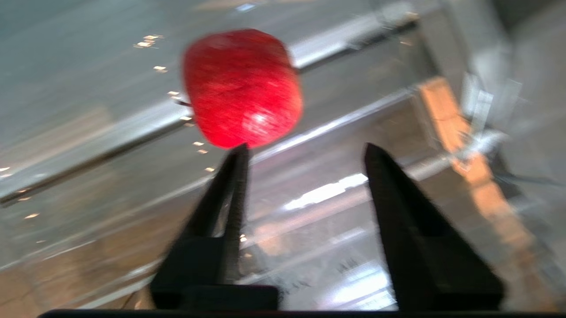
The offset in depth of the surface at <189, 168> relative to the surface at <221, 64> is 5.4 inches.
The straight-line distance between the surface at <203, 54> and the surface at <235, 13> is 3.7 inches.
The difference in camera distance, the surface at <181, 196> minus the surface at <235, 13>, is 2.4 inches.
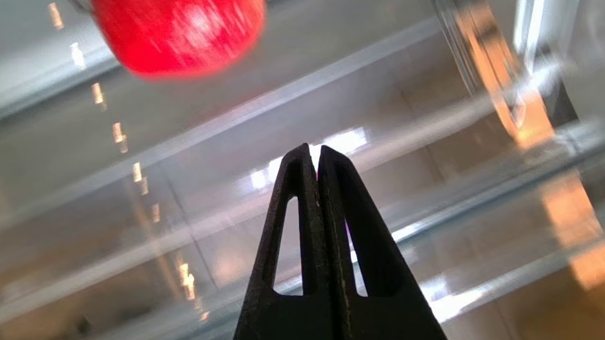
The straight-line distance between the surface at <25, 174> and the surface at <70, 159> is 1.3 inches.
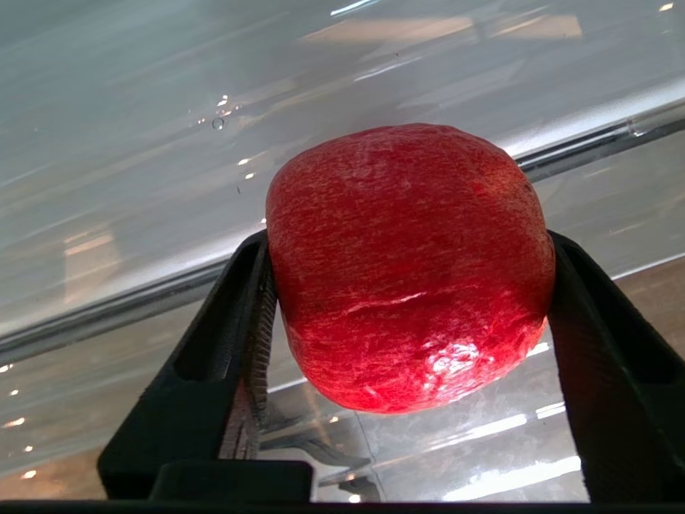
The straight-line distance between the surface at <114, 400> and the surface at <104, 432> is 0.7 inches.
